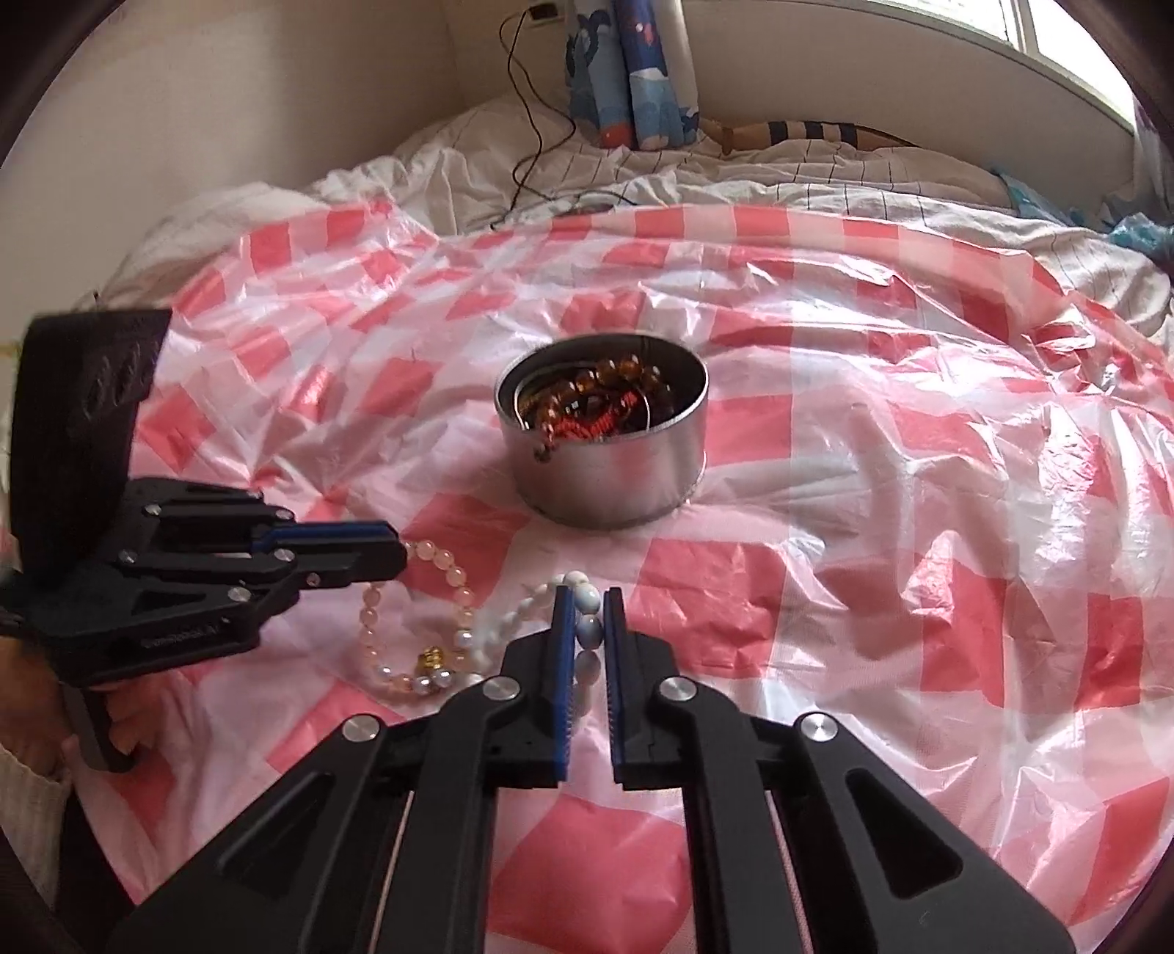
Q: Ignore everything else; how wide is the metal tin @ (608, 470) in cm?
A: 8.8
